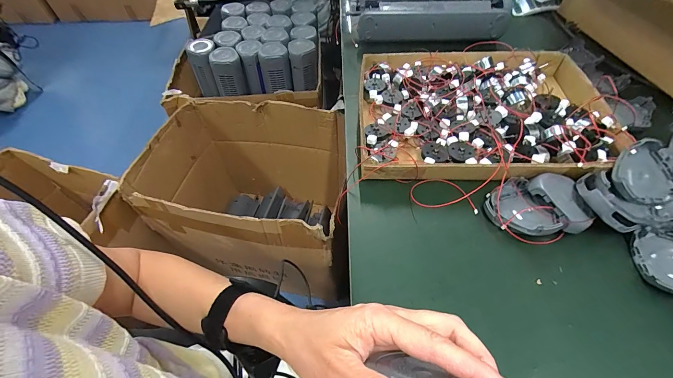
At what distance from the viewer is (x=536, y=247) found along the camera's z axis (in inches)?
14.97

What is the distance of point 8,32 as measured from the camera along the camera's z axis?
1.775 metres

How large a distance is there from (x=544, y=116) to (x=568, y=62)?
16.8cm

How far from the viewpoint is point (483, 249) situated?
0.384 m

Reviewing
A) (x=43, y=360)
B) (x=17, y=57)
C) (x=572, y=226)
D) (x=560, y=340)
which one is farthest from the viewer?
(x=17, y=57)

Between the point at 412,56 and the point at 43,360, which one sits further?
the point at 412,56

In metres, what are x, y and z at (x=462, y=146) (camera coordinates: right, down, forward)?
(0.183, -0.063, 0.438)

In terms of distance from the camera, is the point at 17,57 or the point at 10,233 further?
the point at 17,57

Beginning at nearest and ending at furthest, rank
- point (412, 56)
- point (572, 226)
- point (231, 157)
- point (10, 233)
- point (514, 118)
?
point (10, 233), point (572, 226), point (514, 118), point (412, 56), point (231, 157)

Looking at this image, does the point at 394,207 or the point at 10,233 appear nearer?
the point at 10,233

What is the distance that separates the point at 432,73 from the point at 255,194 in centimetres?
92.5

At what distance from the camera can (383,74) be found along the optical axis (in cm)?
53.4

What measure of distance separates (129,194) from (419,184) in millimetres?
682

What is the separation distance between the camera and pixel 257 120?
3.126 feet

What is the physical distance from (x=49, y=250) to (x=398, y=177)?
37.7 cm

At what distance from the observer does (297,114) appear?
0.906 meters

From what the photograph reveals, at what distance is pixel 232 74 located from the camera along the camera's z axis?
34.12 inches

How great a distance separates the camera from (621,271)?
360mm

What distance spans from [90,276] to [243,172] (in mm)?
947

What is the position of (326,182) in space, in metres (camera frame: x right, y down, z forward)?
(-0.039, -0.024, 1.128)

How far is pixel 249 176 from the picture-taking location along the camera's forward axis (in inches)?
47.27

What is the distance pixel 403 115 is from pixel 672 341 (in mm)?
407

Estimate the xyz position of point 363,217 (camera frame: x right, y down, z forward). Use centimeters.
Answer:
(3.8, 4.1, 43.1)
